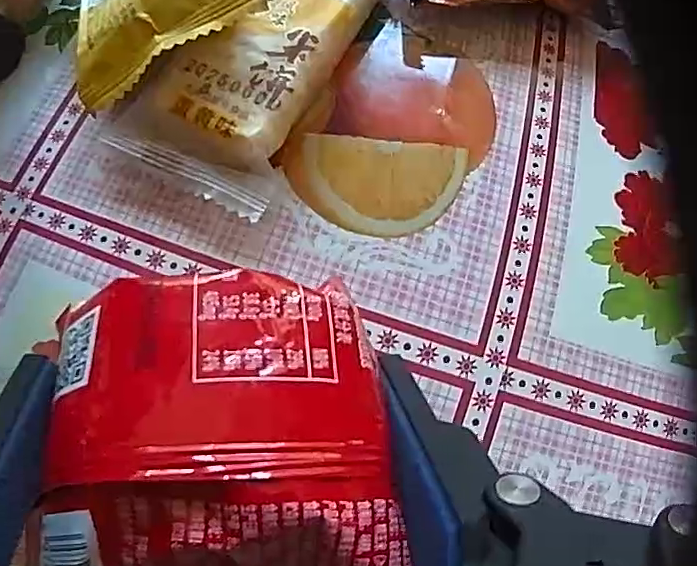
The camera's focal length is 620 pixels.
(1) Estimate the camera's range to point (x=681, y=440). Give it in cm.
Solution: 13.0 centimetres
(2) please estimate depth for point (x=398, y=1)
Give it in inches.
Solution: 6.6 inches
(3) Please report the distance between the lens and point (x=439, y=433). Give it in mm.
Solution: 96 millimetres
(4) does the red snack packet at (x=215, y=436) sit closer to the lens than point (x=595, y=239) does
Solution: Yep
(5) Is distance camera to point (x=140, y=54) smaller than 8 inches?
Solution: Yep
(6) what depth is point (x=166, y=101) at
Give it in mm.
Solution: 131 millimetres
